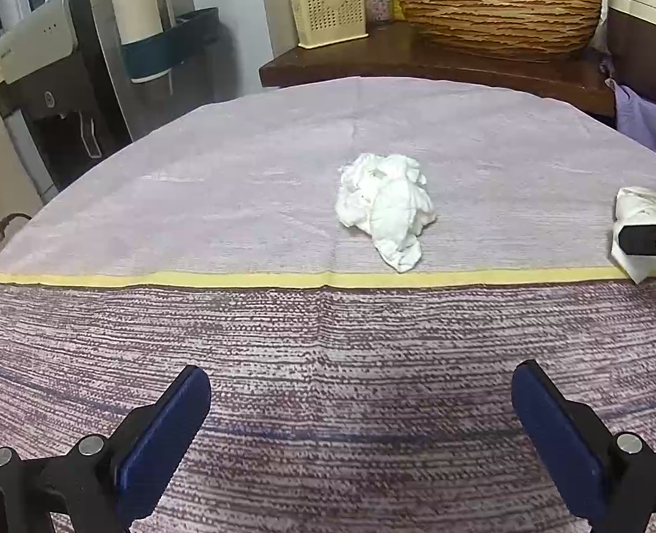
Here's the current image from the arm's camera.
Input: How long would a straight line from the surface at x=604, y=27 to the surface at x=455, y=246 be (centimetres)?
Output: It comes to 63 centimetres.
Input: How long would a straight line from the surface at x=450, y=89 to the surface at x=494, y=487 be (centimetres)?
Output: It comes to 41 centimetres.
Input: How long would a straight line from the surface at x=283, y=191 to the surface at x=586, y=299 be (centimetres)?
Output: It comes to 22 centimetres.
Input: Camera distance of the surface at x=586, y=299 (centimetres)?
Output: 18 centimetres or so.
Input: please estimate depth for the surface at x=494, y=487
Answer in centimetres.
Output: 13 centimetres or so.
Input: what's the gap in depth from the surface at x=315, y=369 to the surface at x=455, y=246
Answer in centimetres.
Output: Roughly 4 centimetres.
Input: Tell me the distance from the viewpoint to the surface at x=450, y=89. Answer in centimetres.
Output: 39 centimetres, roughly.
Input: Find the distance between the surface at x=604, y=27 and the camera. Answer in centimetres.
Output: Maybe 43 centimetres.
